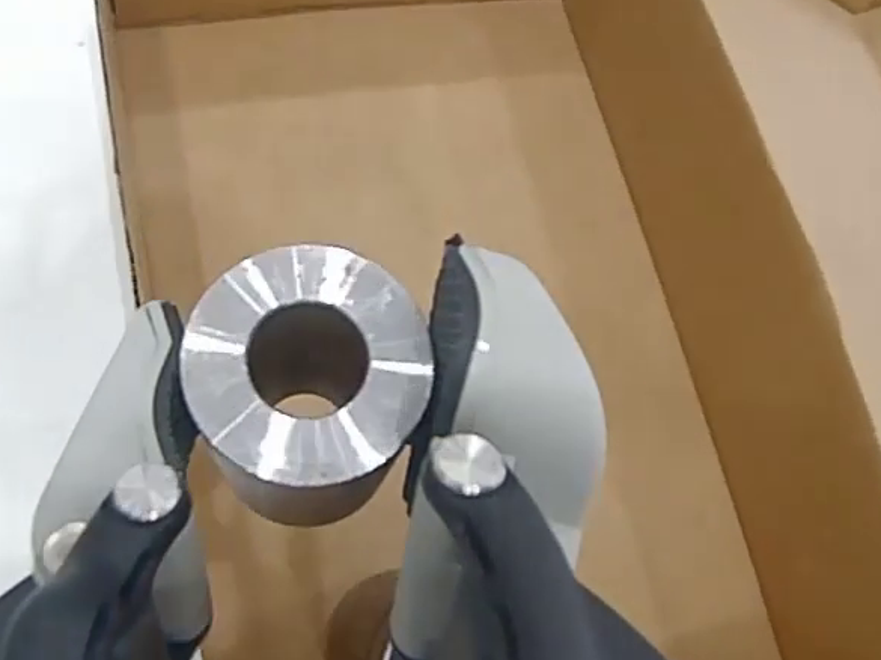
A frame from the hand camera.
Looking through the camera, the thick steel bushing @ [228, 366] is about 11 centimetres away.
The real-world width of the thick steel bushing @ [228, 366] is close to 4 centimetres.
